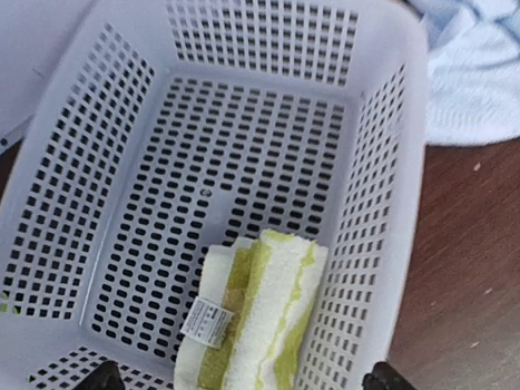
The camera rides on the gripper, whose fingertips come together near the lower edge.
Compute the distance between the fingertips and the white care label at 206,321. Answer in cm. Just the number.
16.8
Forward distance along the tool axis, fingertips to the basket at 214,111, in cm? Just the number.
26.7
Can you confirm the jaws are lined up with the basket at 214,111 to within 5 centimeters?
yep
